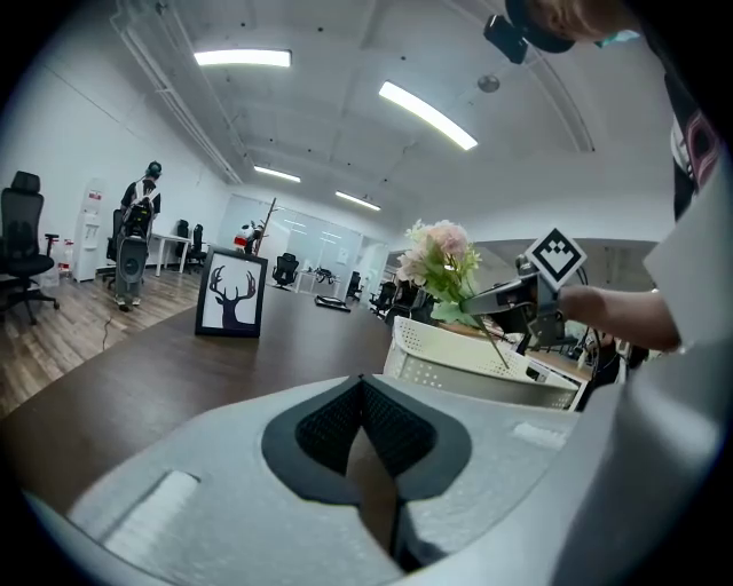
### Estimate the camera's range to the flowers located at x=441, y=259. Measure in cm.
23.6 centimeters

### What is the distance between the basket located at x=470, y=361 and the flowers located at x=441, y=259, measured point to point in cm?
34.1 centimeters

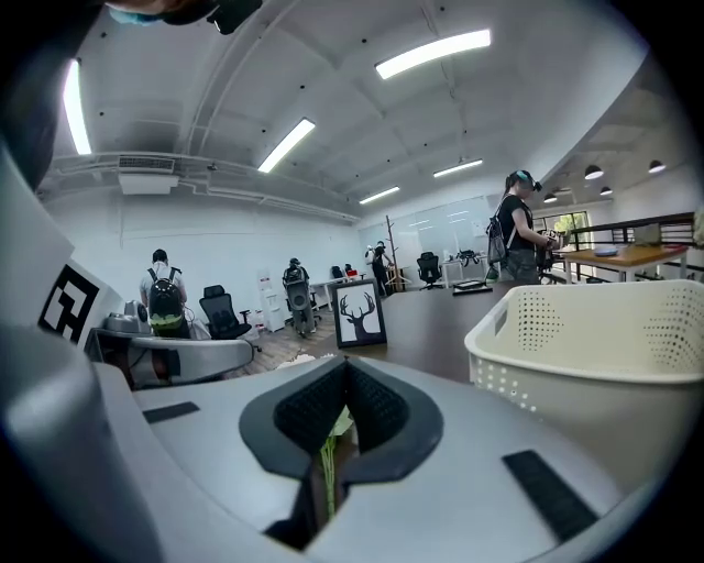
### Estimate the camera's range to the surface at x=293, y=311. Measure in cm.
276.5 centimeters

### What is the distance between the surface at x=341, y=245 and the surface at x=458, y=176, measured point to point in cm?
418.9 centimeters

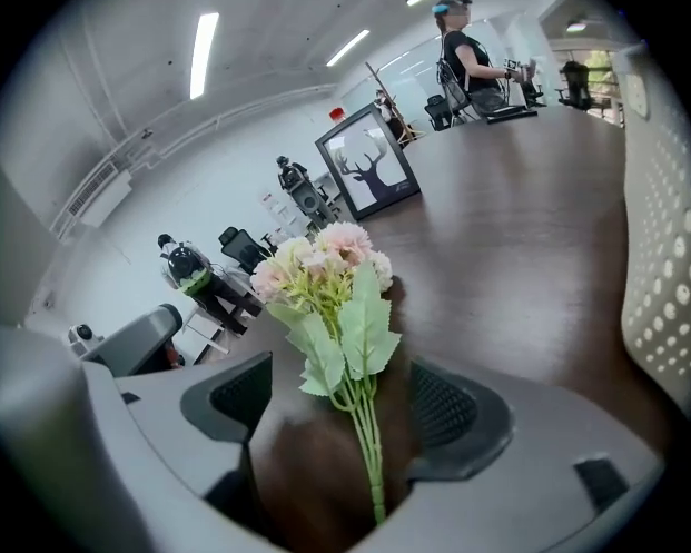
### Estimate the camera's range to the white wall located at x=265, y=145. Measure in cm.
282.4 centimeters

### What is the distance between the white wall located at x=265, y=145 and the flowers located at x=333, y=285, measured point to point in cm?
425.3 centimeters

